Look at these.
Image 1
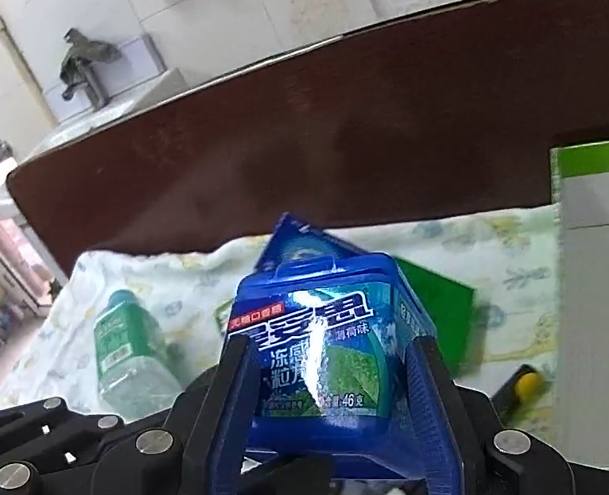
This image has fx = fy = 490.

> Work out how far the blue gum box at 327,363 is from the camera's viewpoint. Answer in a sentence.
The distance between the lens and the blue gum box at 327,363 is 4.3 in.
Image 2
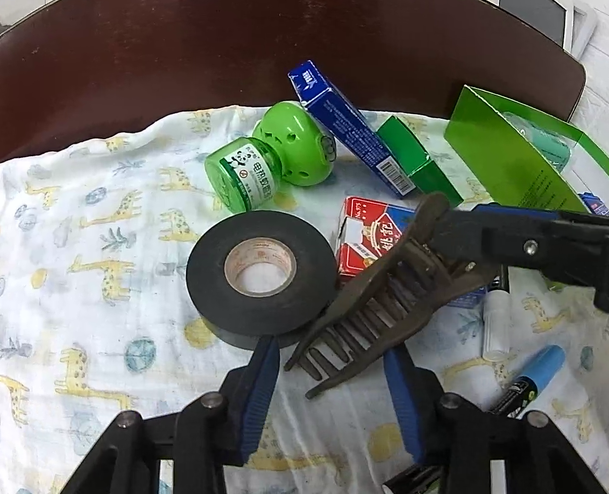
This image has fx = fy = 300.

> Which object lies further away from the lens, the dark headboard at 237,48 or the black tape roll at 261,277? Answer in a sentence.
Of the dark headboard at 237,48 and the black tape roll at 261,277, the more remote from the camera is the dark headboard.
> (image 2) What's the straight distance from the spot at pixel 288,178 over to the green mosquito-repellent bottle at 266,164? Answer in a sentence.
distance from the spot at pixel 288,178 to the green mosquito-repellent bottle at 266,164 is roughly 1.3 in
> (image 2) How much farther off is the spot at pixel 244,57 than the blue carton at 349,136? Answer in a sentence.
The extra depth of the spot at pixel 244,57 over the blue carton at 349,136 is 1.6 in.
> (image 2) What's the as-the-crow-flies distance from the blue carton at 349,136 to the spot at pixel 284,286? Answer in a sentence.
As the crow flies, the blue carton at 349,136 to the spot at pixel 284,286 is 3.6 in.
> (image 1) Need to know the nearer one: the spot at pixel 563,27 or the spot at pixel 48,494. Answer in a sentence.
Of the spot at pixel 563,27 and the spot at pixel 48,494, the one in front from the camera's view is the spot at pixel 48,494.
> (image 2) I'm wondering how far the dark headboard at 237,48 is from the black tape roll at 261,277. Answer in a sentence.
The straight-line distance between the black tape roll at 261,277 and the dark headboard at 237,48 is 7.0 in.
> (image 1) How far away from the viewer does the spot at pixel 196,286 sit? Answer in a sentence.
Seen from the camera, the spot at pixel 196,286 lies at a depth of 18.1 in.
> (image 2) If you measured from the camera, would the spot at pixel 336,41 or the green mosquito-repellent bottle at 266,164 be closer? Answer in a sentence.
In the comparison between the spot at pixel 336,41 and the green mosquito-repellent bottle at 266,164, the closer to the camera is the green mosquito-repellent bottle at 266,164.
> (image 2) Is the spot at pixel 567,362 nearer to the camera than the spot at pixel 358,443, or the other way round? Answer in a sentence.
Between the spot at pixel 358,443 and the spot at pixel 567,362, the one more in the foreground is the spot at pixel 358,443.
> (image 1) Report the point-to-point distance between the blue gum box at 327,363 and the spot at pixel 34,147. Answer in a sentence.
The estimated distance from the spot at pixel 34,147 to the blue gum box at 327,363 is 55.6 in.
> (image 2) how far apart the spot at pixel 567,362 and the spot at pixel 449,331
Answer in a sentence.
The Euclidean distance from the spot at pixel 567,362 to the spot at pixel 449,331 measures 4.0 in.
